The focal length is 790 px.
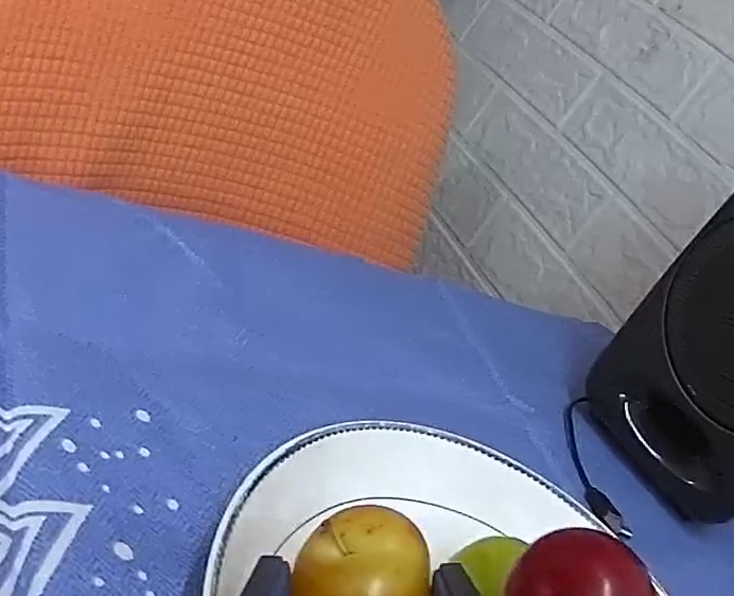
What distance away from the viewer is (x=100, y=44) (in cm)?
41.8

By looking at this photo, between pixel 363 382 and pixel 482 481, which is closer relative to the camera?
pixel 482 481

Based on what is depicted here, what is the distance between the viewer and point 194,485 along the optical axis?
23.9 cm

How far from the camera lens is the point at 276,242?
0.40m

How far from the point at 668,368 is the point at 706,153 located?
10.69 inches

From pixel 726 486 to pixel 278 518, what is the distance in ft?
0.92

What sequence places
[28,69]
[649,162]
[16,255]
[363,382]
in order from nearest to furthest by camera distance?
[16,255], [363,382], [28,69], [649,162]

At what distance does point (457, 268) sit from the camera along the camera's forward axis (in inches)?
30.77

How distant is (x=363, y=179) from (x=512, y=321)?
0.15 meters

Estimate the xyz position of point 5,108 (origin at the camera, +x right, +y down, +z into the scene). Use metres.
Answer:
(-0.196, -0.108, 0.393)

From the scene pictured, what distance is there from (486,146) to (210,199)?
1.213 feet

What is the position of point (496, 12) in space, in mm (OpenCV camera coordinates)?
(138, -311, 808)

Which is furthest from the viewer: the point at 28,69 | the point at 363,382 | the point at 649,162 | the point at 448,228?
the point at 448,228

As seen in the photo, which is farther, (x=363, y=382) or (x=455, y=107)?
(x=455, y=107)

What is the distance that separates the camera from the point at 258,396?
0.961 feet

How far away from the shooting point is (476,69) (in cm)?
81.4

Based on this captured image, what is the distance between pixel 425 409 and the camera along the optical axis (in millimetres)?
352

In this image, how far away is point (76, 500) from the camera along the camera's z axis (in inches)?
8.18

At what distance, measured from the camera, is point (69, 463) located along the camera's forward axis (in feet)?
0.71

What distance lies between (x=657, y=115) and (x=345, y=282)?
375 millimetres

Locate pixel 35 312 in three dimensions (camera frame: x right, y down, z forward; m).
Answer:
(-0.116, 0.003, 0.261)

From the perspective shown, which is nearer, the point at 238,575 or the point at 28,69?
the point at 238,575

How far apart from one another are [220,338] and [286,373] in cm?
3.0
